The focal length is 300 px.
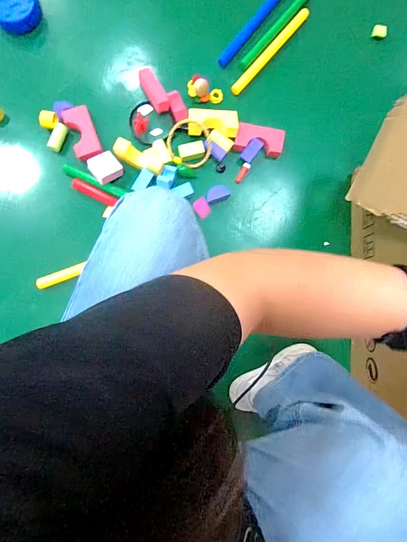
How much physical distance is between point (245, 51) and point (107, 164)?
0.591 meters

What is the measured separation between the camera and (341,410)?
39.8cm

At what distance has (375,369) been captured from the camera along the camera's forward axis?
749mm

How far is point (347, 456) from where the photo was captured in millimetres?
361

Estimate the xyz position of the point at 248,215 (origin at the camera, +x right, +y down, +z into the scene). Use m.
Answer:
(0.134, -0.169, 0.913)

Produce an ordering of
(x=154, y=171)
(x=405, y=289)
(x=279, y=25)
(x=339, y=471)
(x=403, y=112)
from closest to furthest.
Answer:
(x=405, y=289) → (x=339, y=471) → (x=403, y=112) → (x=154, y=171) → (x=279, y=25)

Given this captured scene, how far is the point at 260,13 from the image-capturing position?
3.147 feet

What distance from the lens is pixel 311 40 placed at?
101.7 centimetres

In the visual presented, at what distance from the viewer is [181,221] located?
39.3cm

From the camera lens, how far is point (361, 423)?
0.373 metres

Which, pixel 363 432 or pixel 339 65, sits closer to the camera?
pixel 363 432

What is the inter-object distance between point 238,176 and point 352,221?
0.373 meters

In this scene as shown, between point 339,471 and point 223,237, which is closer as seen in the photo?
point 339,471

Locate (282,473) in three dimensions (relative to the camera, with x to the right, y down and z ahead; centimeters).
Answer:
(9.7, 25.0, 38.7)

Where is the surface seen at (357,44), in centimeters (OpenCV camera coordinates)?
(52.1, -77.1, 102.8)

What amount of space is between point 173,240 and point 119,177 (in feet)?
1.907

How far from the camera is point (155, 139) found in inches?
36.23

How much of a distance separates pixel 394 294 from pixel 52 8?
127.9 cm

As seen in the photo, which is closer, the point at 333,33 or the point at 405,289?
the point at 405,289

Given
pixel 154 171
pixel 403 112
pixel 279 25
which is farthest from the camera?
pixel 279 25

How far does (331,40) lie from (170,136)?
0.674 m

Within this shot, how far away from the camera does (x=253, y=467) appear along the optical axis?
1.332 feet

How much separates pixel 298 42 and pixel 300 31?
0.032 m
